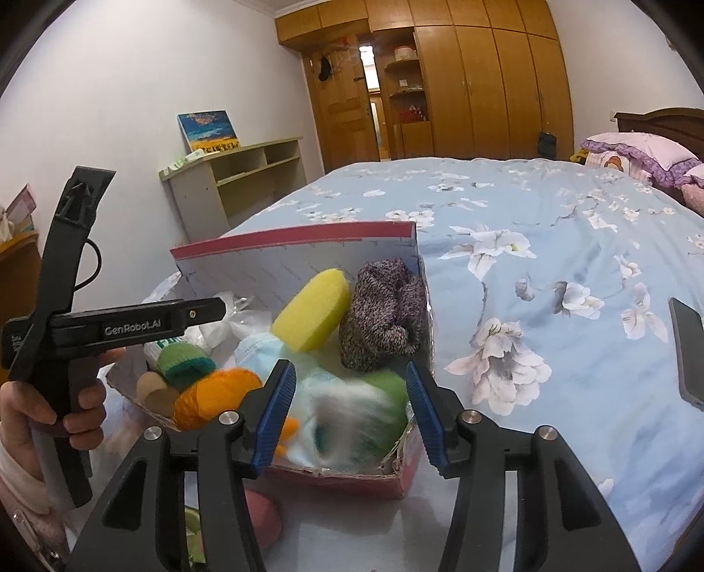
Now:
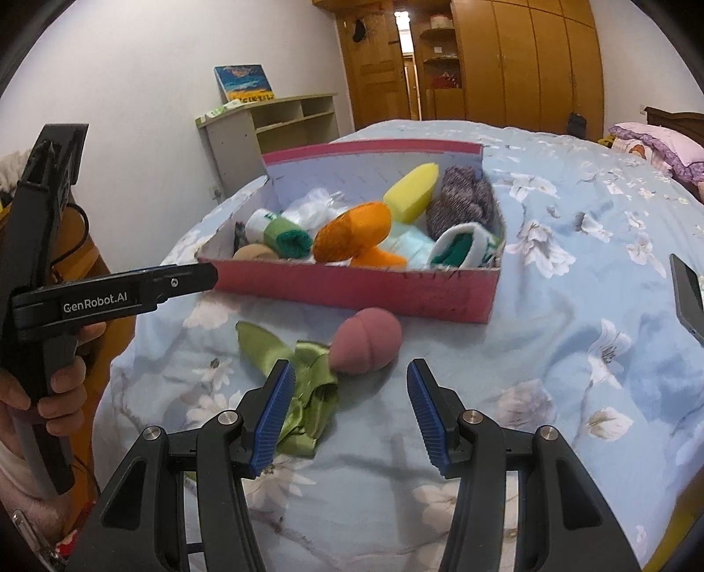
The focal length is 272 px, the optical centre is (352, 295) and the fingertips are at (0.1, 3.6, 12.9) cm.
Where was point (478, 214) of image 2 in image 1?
[400, 344]
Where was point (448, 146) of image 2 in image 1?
[367, 230]
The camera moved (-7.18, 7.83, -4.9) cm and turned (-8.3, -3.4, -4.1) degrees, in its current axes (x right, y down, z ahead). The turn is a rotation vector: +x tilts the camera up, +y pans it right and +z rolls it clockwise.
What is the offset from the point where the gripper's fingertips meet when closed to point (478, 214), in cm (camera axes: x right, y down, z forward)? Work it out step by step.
In image 1: (400, 344)
Lens distortion: too large to triangulate
Depth ~ 20.7 cm
Right of the camera ~ 10.9 cm
Down from the camera ~ -7.0 cm
Offset = (right, down, depth) - fingertips = (10.9, -7.0, 20.7) - (0.1, 3.6, 12.9) = (10.8, -10.6, 7.8) cm
If I closed now, would that point be between the fingertips? no
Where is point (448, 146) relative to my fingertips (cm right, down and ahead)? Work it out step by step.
In image 1: (367, 230)
Lens distortion: too large to triangulate
Depth ~ 23.6 cm
Right of the camera ~ 9.9 cm
Down from the camera ~ -15.3 cm
Offset = (right, down, depth) - fingertips = (9.9, -15.3, 23.6) - (0.1, 3.6, 12.9) = (9.8, -18.9, 10.7) cm
If I closed now, would that point be between the fingertips? no
